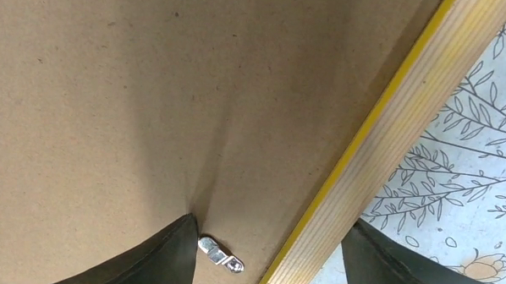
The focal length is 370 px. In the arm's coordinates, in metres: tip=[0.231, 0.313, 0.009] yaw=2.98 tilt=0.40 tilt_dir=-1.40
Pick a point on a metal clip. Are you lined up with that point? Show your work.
Metal clip: pixel (221, 257)
Going straight down, the gripper lands at: (268, 222)
Offset right in the picture ≈ -0.021 m
Offset up in the picture ≈ -0.020 m
Picture right, in the arm's axes = (cos(yaw), sin(yaw)) = (cos(2.98), sin(2.98)) = (-0.987, 0.161)
Picture up, in the arm's axes = (-sin(yaw), cos(yaw)) = (-0.161, -0.987)
Move = offset right × picture right + offset up × picture up = -0.021 × (-0.987, 0.161) + (-0.020) × (-0.161, -0.987) = (0.024, 0.016) m
New position = tip + move = (0.231, 0.313) + (0.024, 0.016) = (0.255, 0.329) m
Length of the move = √(0.024² + 0.016²) = 0.029 m
Lined up (within 0.02 m)? 0.029 ≥ 0.02, so no
